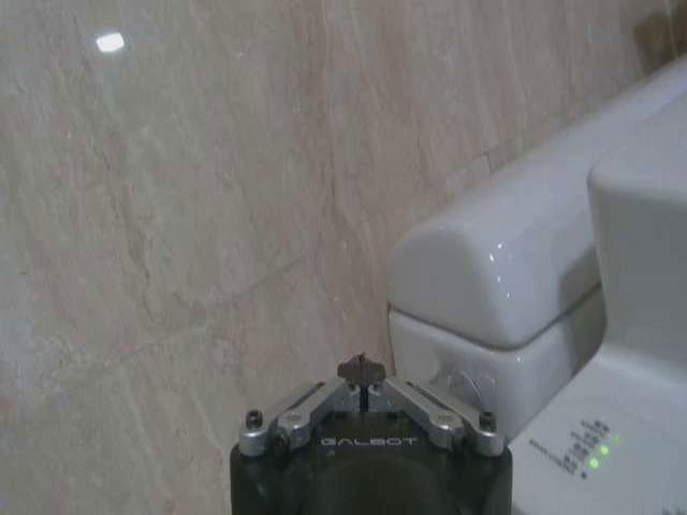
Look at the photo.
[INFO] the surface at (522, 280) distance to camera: 0.319 metres.
